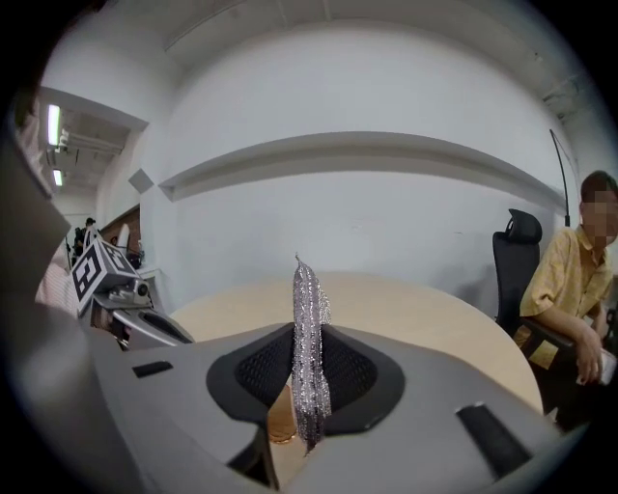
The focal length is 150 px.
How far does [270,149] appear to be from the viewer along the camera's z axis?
0.747 m

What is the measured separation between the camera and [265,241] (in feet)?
2.995

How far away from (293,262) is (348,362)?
84.2cm

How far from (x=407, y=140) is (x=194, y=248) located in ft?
5.459

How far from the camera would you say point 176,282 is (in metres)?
1.107

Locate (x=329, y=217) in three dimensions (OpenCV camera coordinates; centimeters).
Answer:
(11.2, -17.2, 83.1)

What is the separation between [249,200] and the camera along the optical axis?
0.898m

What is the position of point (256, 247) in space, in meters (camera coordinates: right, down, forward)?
(-0.358, 0.003, 0.928)

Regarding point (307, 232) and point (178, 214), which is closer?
point (307, 232)

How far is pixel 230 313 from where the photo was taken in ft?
1.311

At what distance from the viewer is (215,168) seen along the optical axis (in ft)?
2.903

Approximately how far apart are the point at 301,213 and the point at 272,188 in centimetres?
25.1

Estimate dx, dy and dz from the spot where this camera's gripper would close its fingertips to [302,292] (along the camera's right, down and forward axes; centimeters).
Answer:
(0.1, -1.7, 0.4)

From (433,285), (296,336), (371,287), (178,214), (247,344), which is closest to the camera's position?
(247,344)

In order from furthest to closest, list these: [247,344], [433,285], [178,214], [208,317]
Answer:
[178,214] > [433,285] > [208,317] > [247,344]

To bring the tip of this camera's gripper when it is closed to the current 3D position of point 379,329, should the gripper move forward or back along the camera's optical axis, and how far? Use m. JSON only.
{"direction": "forward", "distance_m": 0.214}

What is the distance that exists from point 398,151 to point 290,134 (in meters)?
0.636

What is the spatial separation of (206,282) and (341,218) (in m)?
1.169

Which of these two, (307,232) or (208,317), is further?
(307,232)

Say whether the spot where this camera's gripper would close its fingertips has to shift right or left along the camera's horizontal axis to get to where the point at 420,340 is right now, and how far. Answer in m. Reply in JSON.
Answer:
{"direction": "right", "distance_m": 0.266}

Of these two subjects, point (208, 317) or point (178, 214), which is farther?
point (178, 214)

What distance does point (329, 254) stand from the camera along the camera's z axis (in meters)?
0.857

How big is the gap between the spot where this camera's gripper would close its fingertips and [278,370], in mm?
43

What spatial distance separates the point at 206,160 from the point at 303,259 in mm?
930

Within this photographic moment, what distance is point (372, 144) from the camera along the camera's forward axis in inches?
27.07

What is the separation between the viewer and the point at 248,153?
0.771m

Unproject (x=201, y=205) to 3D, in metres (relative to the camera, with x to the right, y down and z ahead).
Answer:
(-0.865, -0.326, 0.972)
